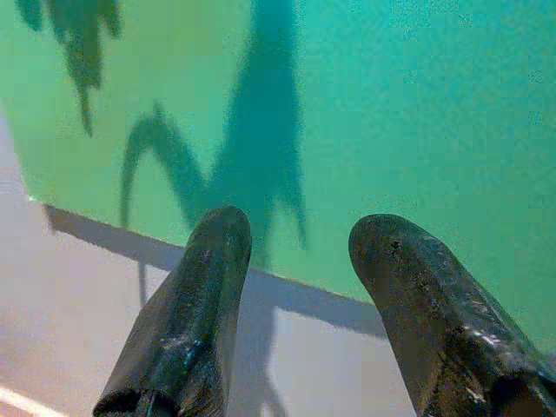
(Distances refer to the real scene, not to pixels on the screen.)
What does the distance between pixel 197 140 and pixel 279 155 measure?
0.052m

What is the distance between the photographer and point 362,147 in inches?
7.30

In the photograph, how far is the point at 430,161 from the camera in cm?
17.6

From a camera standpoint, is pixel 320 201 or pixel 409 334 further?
pixel 320 201

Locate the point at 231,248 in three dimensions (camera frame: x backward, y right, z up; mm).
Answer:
(-77, -10, -10)

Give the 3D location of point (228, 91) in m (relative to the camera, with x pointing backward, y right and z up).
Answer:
(-0.195, -0.027, 0.062)

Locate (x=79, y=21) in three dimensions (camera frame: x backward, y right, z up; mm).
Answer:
(-207, -117, 108)

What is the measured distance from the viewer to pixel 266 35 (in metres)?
0.175

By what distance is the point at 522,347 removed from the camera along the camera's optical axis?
0.055m

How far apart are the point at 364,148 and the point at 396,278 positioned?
0.119 metres

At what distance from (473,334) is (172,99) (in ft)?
0.643

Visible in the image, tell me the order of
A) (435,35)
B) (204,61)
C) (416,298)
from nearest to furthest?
(416,298) → (435,35) → (204,61)

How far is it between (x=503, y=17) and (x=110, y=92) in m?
0.213

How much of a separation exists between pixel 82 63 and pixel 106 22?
3.6cm

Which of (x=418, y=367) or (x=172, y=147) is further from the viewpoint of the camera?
(x=172, y=147)

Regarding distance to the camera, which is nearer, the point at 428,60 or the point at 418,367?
the point at 418,367

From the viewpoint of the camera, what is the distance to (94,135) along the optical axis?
0.788 feet

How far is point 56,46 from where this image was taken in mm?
221

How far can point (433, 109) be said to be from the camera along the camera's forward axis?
0.169m

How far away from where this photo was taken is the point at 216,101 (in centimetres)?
19.9

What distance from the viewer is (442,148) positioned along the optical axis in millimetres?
172

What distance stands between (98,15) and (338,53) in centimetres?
13.9

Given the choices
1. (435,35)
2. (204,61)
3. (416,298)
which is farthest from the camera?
(204,61)
